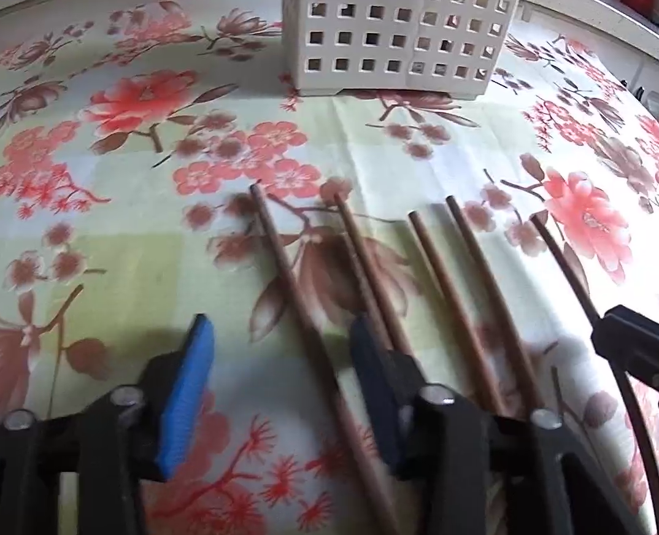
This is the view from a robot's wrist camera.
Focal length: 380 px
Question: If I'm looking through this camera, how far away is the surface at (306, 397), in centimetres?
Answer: 12.2

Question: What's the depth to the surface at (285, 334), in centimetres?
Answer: 13.4

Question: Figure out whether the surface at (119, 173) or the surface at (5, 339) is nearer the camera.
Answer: surface at (5, 339)

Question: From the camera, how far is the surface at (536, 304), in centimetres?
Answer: 15.3

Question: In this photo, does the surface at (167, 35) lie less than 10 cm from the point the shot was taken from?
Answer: no

